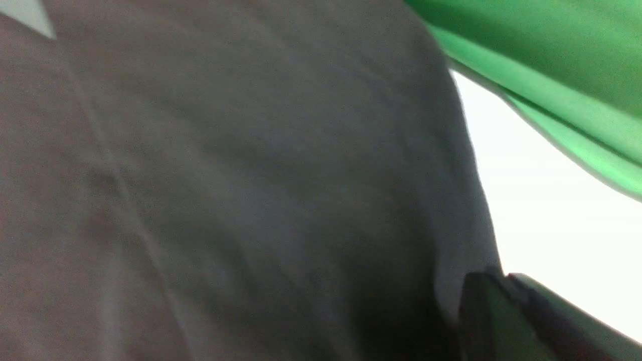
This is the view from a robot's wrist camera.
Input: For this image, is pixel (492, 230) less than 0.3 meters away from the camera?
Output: Yes.
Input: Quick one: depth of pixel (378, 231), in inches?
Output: Around 8 inches.
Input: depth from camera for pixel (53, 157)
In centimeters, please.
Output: Maybe 21 centimeters.
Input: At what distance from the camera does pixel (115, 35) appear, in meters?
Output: 0.23 meters or so.
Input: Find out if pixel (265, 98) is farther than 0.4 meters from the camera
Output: No.
